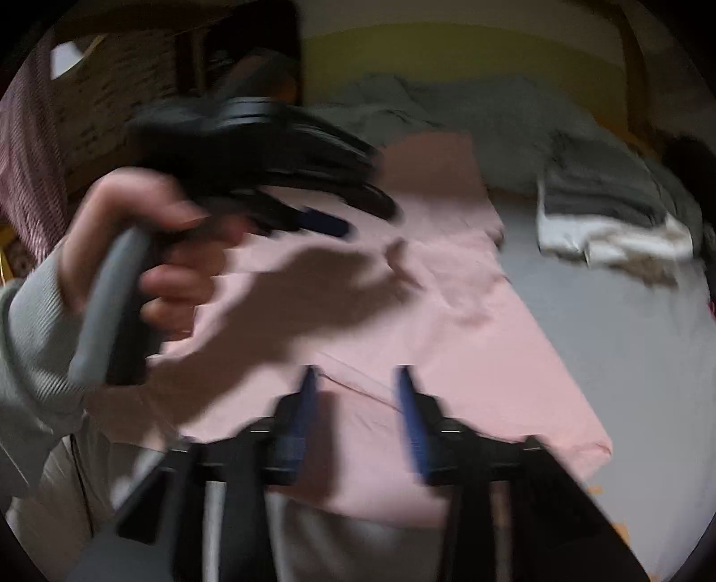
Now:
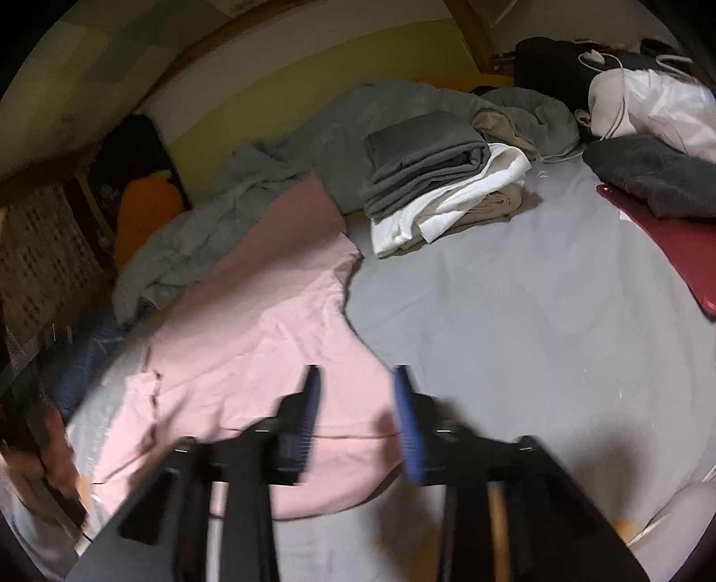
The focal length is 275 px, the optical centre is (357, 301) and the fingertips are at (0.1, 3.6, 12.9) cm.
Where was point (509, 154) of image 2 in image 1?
[677, 232]
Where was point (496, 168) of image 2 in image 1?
[664, 237]
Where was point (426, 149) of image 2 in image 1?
[617, 179]
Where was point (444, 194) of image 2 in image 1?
[621, 231]
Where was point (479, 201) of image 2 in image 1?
[642, 257]
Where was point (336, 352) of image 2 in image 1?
[504, 326]
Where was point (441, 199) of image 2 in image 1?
[617, 234]
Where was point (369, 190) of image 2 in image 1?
[557, 181]
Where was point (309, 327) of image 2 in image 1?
[462, 283]
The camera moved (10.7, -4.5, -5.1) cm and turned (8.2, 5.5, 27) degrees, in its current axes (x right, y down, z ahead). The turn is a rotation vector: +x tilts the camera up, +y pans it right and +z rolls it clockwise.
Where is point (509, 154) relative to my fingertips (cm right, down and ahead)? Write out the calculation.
Same point in image 1: (677, 232)
Lens distortion: too large to triangulate
Depth by eye ≈ 21.6 cm
Right of the camera ≈ 15.3 cm
Down from the camera ≈ -14.8 cm
Offset = (right, down, depth) − fingertips = (15.3, -14.8, 21.6) − (0.1, 3.6, 12.9) = (15.2, -18.4, 8.7) cm
Would closing now pinch that exact spot? no
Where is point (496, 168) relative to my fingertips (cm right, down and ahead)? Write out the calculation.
Same point in image 1: (664, 237)
Lens distortion: too large to triangulate
Depth by eye ≈ 23.3 cm
Right of the camera ≈ 14.4 cm
Down from the camera ≈ -13.8 cm
Offset = (right, down, depth) − fingertips = (14.4, -13.8, 23.3) − (0.1, 3.6, 12.9) = (14.3, -17.4, 10.4) cm
Would closing now pinch that exact spot? no
